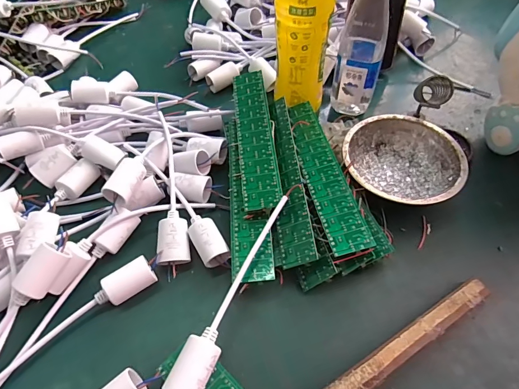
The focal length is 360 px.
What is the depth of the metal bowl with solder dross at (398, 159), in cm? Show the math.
Edges: (343, 160), (468, 160)
Real size ≈ 14.1 cm
Size in the image = 468 − 343 = 125 px
Depth = focal length × real size / size in the image = 360 × 14.1 / 125 = 40.6 cm
